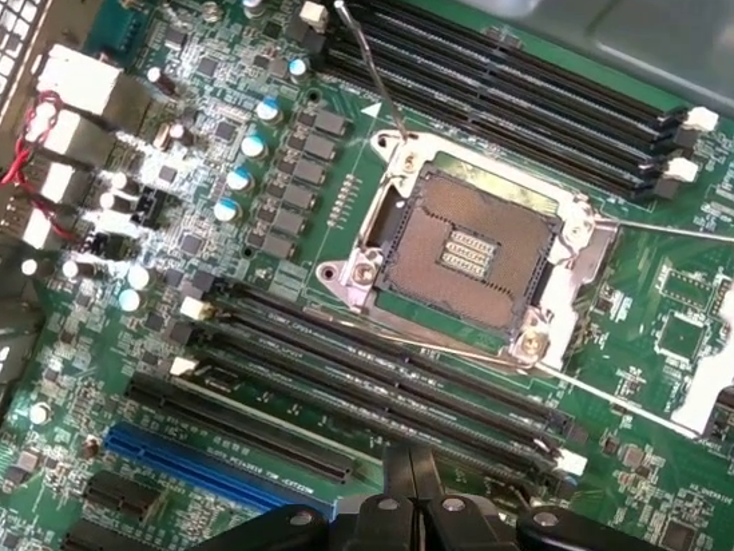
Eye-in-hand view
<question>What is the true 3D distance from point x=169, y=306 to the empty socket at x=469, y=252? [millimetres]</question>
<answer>120 millimetres</answer>
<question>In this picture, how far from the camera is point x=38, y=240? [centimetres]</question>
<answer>19.0 centimetres</answer>
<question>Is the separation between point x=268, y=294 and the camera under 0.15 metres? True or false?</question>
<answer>false</answer>
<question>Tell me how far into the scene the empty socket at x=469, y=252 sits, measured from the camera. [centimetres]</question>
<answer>20.8 centimetres</answer>
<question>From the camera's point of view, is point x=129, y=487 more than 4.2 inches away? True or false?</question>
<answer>true</answer>
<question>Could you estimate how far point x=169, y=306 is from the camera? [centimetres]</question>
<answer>20.7 centimetres</answer>
